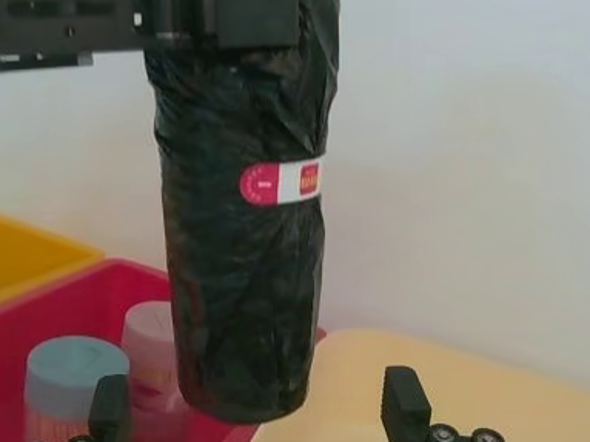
How far away from the viewer does the small red label at pixel (x=282, y=180) sit (millimetres)? 150
Need depth of the point at (x=526, y=356) from the camera. I need it in millimetres. 446
Would the point at (x=144, y=48) be more than 200 millimeters from the camera in this shot? No
Depth estimate for the point at (x=422, y=405), please. I need it in millimetres. 159
